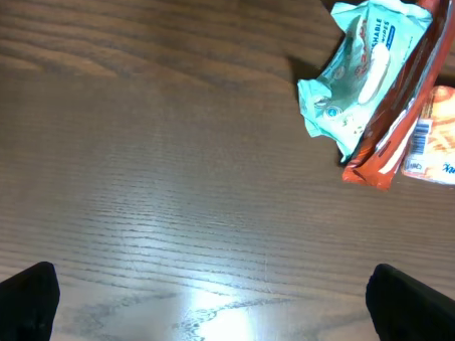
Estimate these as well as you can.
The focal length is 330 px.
### Camera view: the packet seen at x=450, y=137 left or right of the gripper?
right

### how far ahead of the gripper tips is the packet seen at x=450, y=137 along its axis
(Unit: centimeters)
16.5

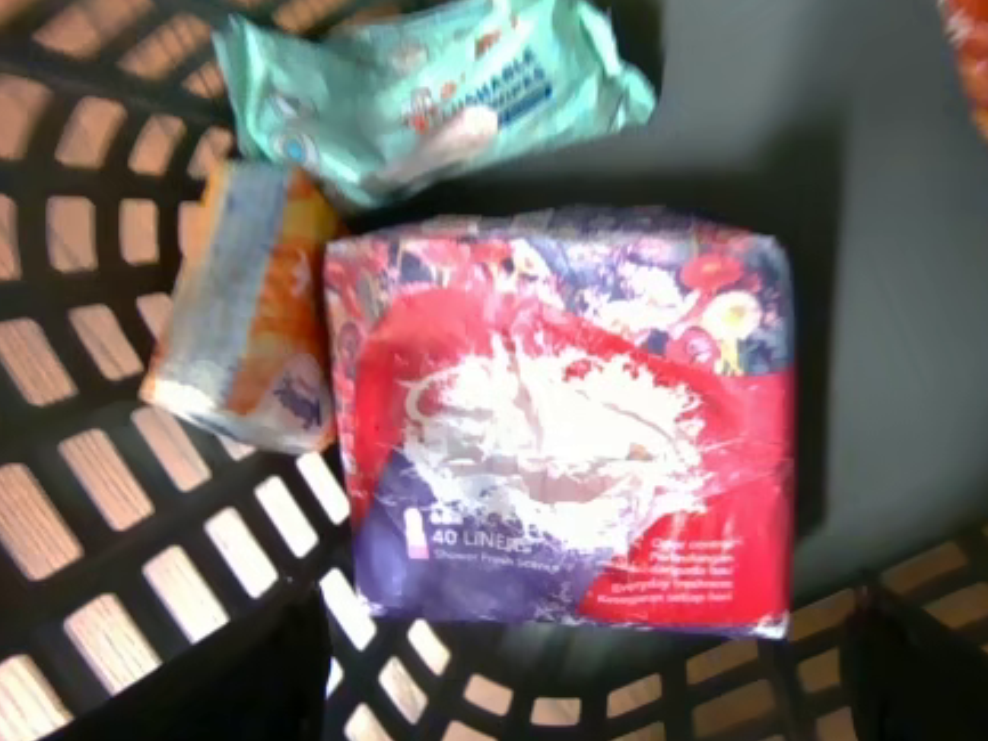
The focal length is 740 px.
### Camera view: the pale green bag seen at x=466, y=85 left or right of the gripper?
left

### how far ahead of the gripper tips is the packet seen at x=562, y=347 along its axis
(Unit: centimeters)
10.7

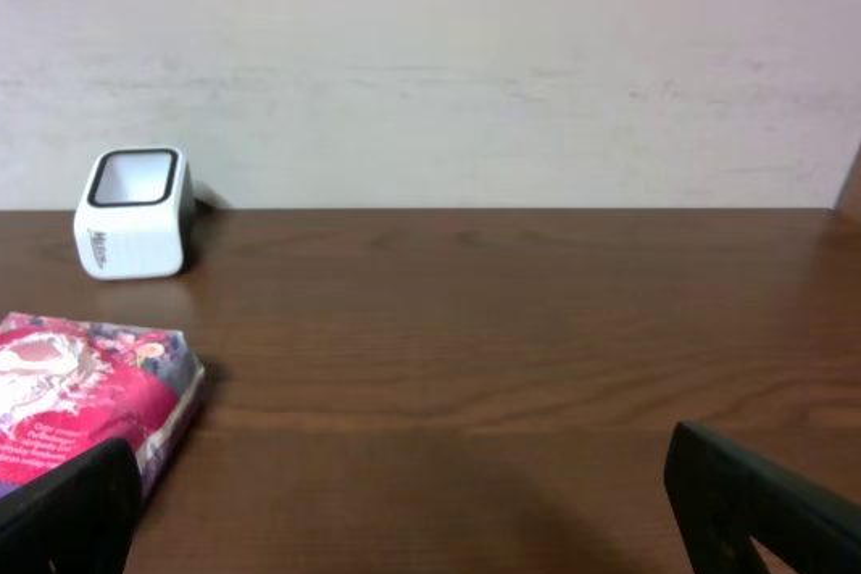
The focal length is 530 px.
### Camera view: the packet seen at x=65, y=384 left or right of the gripper?
left

### how far ahead of the gripper tips is the packet seen at x=65, y=384 along its axis
(Unit: centimeters)
14.3

